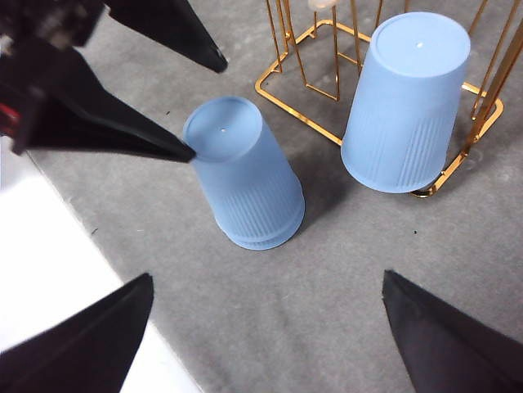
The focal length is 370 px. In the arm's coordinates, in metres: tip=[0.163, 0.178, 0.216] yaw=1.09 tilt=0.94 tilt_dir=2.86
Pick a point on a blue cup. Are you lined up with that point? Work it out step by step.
Blue cup: at (251, 186)
Where the gripper would land if lowered straight down: (330, 360)
Offset right in the image ≈ -0.037 m
Offset up in the image ≈ 0.101 m
Image right, in the arm's axes = (cos(yaw), sin(yaw)) = (cos(1.09), sin(1.09)) = (0.462, 0.887)
Image up, in the arm's axes = (-sin(yaw), cos(yaw)) = (-0.887, 0.462)
Move = offset right × image right + offset up × image up = -0.037 × (0.462, 0.887) + 0.101 × (-0.887, 0.462) = (-0.107, 0.014) m
New position = tip + move = (0.163, 0.178) + (-0.107, 0.014) = (0.056, 0.192) m
Length of the move = √((-0.107)² + 0.014²) = 0.108 m
Lined up (within 0.02 m)? 0.108 ≥ 0.02, so no
